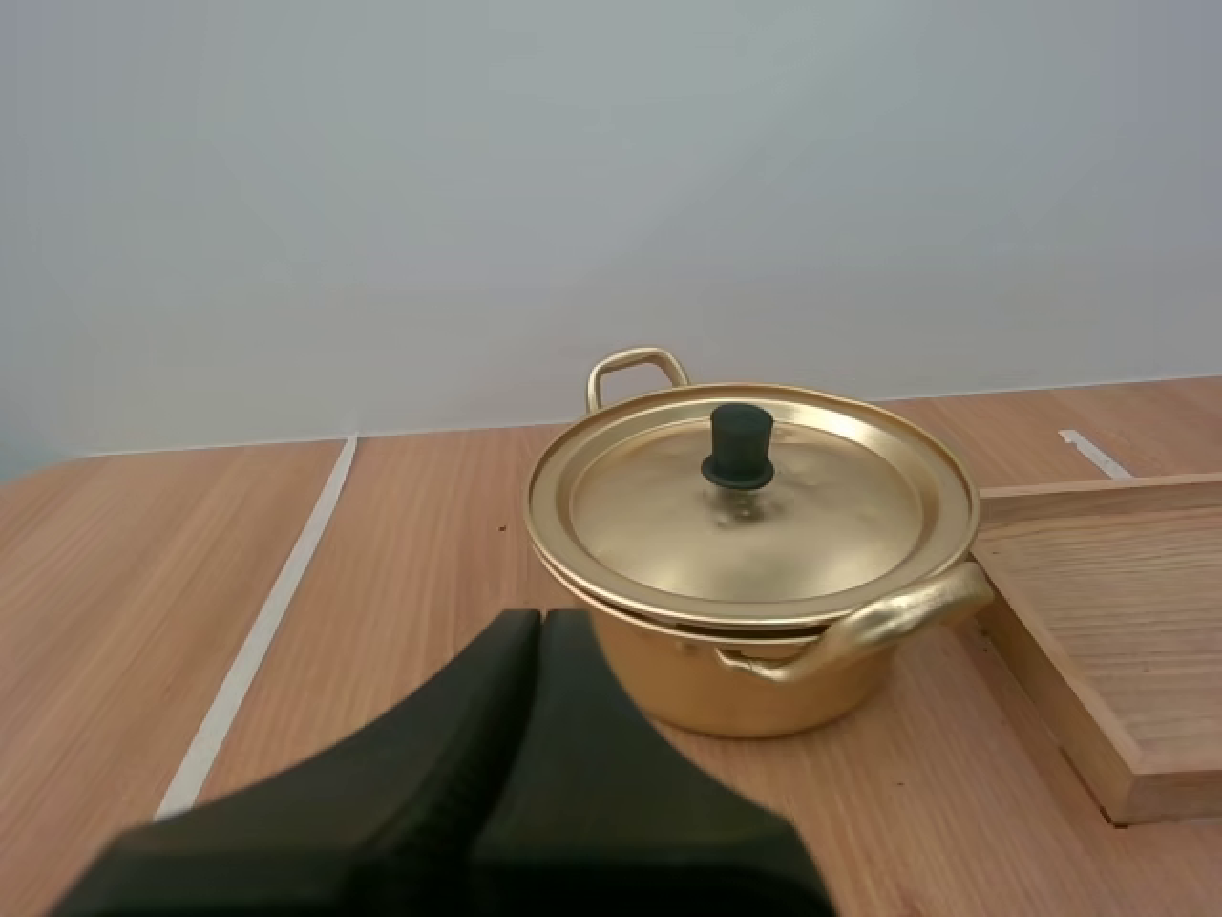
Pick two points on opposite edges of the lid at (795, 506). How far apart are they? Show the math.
True size ~ 16.4 cm
Edges: (527, 506), (976, 506)
Size in the image = 976 - 527 = 449 px
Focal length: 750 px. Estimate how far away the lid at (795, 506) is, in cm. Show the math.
Distance from the camera = focal length * true size / size in the image = 750 * 16.4 / 449 = 27.4 cm
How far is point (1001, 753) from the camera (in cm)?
26.0
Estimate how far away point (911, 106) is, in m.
0.409
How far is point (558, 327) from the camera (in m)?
0.463
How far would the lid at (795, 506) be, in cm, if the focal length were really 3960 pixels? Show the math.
Distance from the camera = focal length * true size / size in the image = 3960 * 16.4 / 449 = 144.6 cm
